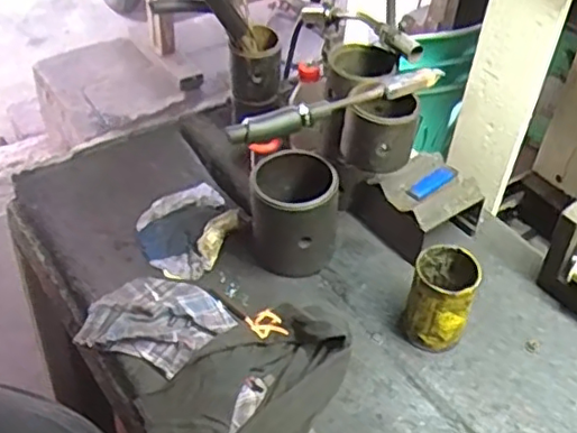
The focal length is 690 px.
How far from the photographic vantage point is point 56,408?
2.300 feet

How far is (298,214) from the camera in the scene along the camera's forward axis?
83.5 centimetres

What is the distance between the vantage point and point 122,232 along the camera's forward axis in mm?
965

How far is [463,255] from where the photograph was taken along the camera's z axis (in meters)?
0.819

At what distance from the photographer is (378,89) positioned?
2.669 ft

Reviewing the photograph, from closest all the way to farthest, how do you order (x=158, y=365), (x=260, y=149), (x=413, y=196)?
(x=158, y=365)
(x=413, y=196)
(x=260, y=149)

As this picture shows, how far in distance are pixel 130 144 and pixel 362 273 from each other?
0.426m

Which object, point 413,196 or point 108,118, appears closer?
point 413,196

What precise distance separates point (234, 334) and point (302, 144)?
1.065 ft

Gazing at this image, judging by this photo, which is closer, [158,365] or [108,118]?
[158,365]

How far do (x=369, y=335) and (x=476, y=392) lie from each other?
0.467ft

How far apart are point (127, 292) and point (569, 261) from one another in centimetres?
55.8

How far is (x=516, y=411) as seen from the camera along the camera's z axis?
0.780m

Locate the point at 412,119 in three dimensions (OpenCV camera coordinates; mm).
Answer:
(146, -114, 805)

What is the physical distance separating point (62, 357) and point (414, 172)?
68.5 cm

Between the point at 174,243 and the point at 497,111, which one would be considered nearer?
the point at 174,243

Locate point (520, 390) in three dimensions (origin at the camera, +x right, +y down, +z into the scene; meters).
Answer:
(0.271, 0.204, 0.801)

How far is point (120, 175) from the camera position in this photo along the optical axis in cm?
99.5

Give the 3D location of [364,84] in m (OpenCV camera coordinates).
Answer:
(0.091, -0.159, 0.825)

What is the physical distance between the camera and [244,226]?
942 millimetres

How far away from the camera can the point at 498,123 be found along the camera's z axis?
110.3 cm

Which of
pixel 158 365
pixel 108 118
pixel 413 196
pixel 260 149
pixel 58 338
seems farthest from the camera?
pixel 108 118

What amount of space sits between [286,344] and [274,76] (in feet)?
1.395
